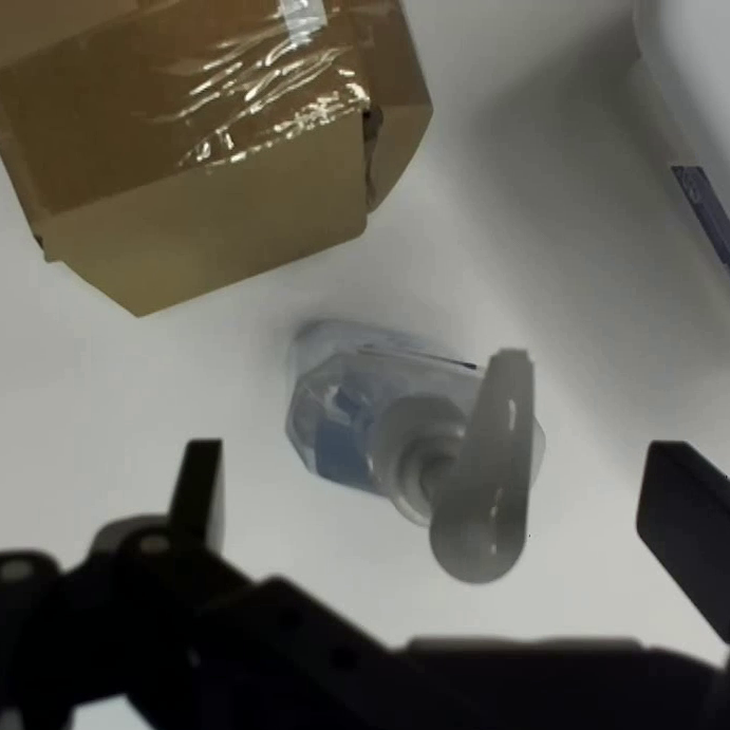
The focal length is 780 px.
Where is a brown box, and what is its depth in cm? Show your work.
Location: (208, 123)
Endpoints: (2, 157), (411, 157)
Size in the image = 411 - 2 = 409 px
Actual size ≈ 13.7 cm
Distance from the camera = focal length × actual size / size in the image = 780 × 13.7 / 409 = 26.1 cm
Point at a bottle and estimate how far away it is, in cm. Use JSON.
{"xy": [410, 426], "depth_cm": 21.4}
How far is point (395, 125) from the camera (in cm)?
25.2
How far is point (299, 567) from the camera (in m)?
0.330
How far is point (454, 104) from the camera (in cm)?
30.0
